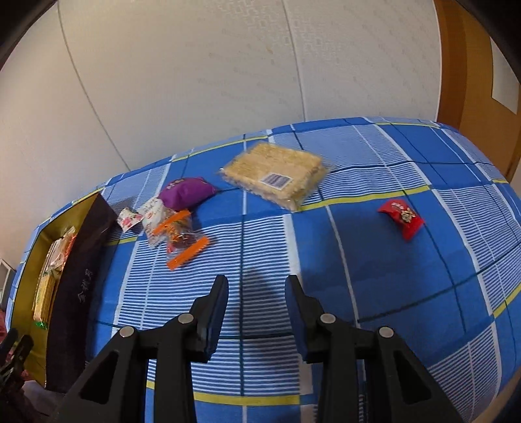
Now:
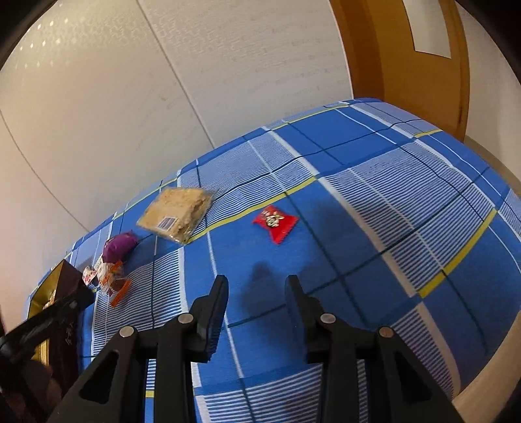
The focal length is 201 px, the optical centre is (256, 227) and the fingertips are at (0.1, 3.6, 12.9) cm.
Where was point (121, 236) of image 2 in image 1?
[195, 181]
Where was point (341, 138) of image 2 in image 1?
[440, 157]
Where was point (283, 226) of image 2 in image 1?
[412, 225]
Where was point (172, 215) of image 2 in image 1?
[283, 174]
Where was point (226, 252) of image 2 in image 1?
[354, 235]
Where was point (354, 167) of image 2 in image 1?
[454, 190]
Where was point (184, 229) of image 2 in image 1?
[299, 194]
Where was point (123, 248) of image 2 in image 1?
[195, 196]
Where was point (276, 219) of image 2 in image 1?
[410, 216]
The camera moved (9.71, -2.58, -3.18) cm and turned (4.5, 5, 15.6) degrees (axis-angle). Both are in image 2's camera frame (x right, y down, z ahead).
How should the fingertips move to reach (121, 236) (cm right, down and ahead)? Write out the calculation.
Same point in image 1: (195, 181)
Lens distortion: too large to triangulate
Depth by eye ≈ 24.2 cm
Right of the camera ≈ -19.3 cm
Down from the camera ≈ 1.3 cm
Offset = (right, down, depth) - fingertips = (-19.3, 1.3, 24.2) - (0.1, 3.6, 12.9) = (-19.4, -2.3, 11.3) cm
Between the fingers? no
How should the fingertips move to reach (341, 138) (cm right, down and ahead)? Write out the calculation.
Same point in image 1: (440, 157)
Lens distortion: too large to triangulate
Depth by eye ≈ 24.9 cm
Right of the camera ≈ 12.3 cm
Down from the camera ≈ -12.8 cm
Offset = (right, down, depth) - fingertips = (12.3, -12.8, 24.9) - (0.1, 3.6, 12.9) = (12.2, -16.4, 12.0) cm
Between the fingers? no
